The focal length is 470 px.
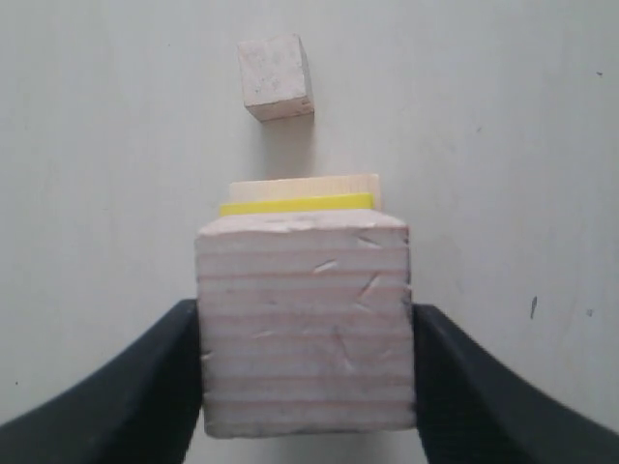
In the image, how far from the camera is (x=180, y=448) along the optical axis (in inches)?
2.38

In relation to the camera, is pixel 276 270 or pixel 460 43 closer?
pixel 276 270

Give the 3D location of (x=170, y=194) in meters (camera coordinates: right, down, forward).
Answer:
(-0.096, -0.011, 0.334)

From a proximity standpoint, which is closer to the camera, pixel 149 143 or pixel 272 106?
pixel 272 106

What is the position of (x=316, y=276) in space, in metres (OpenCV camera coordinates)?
(0.002, 0.015, 0.108)

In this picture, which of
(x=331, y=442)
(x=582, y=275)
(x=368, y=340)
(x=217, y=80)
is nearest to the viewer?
(x=331, y=442)

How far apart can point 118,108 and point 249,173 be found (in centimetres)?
10.7

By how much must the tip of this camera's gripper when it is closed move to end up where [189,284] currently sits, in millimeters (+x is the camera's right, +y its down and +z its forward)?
(-83, 19, 208)

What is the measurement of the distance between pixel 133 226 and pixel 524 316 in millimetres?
264

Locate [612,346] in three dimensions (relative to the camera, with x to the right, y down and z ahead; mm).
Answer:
(183, 82, 288)

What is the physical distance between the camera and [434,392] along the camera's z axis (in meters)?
0.10

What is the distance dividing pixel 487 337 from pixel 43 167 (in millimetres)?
326

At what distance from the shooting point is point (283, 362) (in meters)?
0.09

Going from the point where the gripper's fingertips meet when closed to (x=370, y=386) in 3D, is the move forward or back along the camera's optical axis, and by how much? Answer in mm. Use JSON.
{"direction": "back", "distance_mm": 40}

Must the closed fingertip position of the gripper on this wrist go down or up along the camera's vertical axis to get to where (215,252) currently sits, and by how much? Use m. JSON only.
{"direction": "up", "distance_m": 0.022}

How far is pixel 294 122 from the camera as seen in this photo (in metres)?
0.33

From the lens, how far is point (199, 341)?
110 millimetres

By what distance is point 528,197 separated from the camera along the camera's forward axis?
0.986 ft

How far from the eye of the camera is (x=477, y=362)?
0.294 feet

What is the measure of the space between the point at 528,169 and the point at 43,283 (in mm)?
338

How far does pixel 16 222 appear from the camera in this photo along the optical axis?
34.8cm

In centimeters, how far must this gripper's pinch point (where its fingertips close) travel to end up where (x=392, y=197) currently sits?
20.4

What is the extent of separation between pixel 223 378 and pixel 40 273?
290 mm

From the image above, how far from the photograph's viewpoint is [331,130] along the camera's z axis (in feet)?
1.05

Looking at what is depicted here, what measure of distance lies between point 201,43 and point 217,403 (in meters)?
0.28

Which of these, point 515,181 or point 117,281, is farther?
point 117,281

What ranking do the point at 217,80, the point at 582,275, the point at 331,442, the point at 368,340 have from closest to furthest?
the point at 331,442 → the point at 368,340 → the point at 582,275 → the point at 217,80
